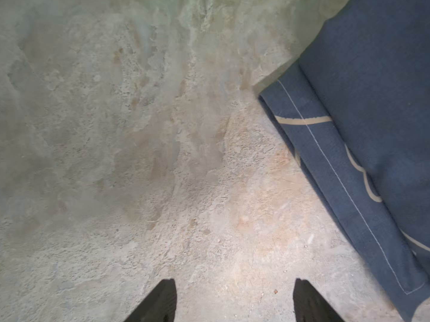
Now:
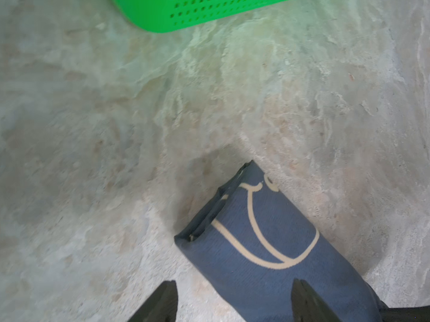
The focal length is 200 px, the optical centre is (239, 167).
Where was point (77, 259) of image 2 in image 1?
[108, 183]
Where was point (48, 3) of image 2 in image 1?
out of view
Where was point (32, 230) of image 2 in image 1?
[62, 151]
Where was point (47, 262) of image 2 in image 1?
[80, 184]
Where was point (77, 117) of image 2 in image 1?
[92, 20]
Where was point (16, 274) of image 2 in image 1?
[53, 195]
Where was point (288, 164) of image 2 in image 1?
hidden
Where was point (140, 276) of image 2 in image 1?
[174, 206]
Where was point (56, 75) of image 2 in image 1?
out of view
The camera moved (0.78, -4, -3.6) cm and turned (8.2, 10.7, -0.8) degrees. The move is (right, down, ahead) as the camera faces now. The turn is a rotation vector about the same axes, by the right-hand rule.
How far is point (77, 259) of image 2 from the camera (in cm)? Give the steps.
Match in image 1: (108, 183)
Lens distortion: small, but non-square pixels can throw off triangulation
Estimated depth ≈ 16.2 cm
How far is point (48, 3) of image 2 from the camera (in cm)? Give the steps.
Match in image 1: out of view, so can't triangulate
Estimated depth ≈ 16.6 cm
